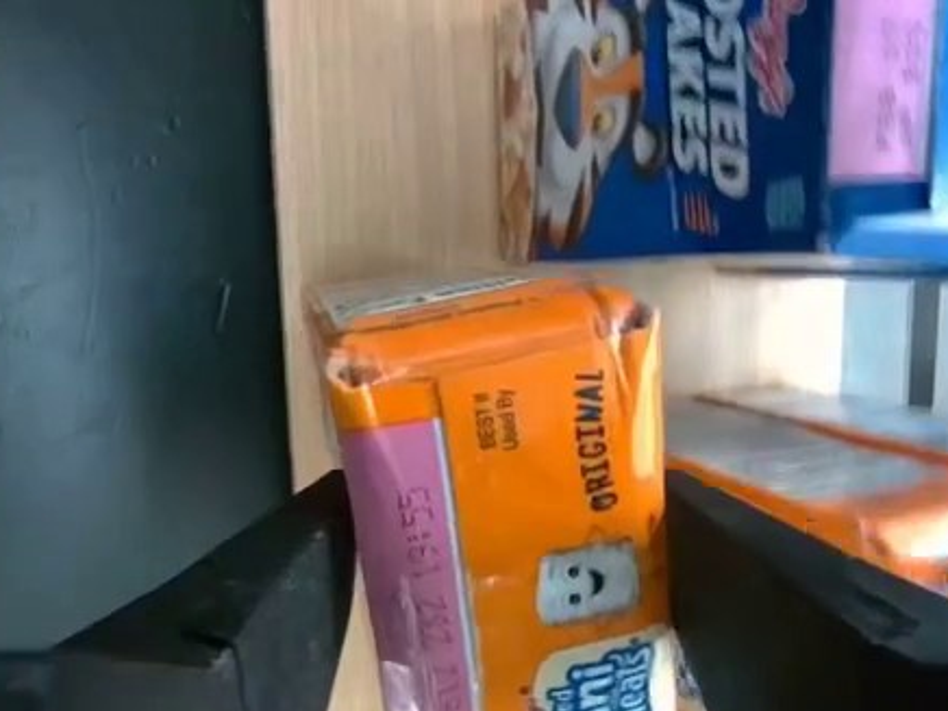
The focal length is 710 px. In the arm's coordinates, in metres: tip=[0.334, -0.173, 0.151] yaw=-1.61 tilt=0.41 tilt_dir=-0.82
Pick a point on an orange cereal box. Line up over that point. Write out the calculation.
Orange cereal box: at (512, 522)
Where the gripper would land: (523, 507)
Gap right in the picture ≈ -0.009 m
Gap up in the picture ≈ 0.003 m
Picture right, in the arm's axes = (cos(yaw), sin(yaw)) = (cos(-1.61), sin(-1.61)) = (-0.039, -0.999)
Picture up, in the arm's axes = (-sin(yaw), cos(yaw)) = (0.999, -0.039)
Move = gap right × picture right + gap up × picture up = -0.009 × (-0.039, -0.999) + 0.003 × (0.999, -0.039) = (0.003, 0.009) m
Target = tip + move = (0.334, -0.173) + (0.003, 0.009) = (0.337, -0.164) m
Distance to move = √(0.003² + 0.009²) = 0.009 m
Lined up before moving (within 0.02 m)? 0.009 < 0.02, so yes
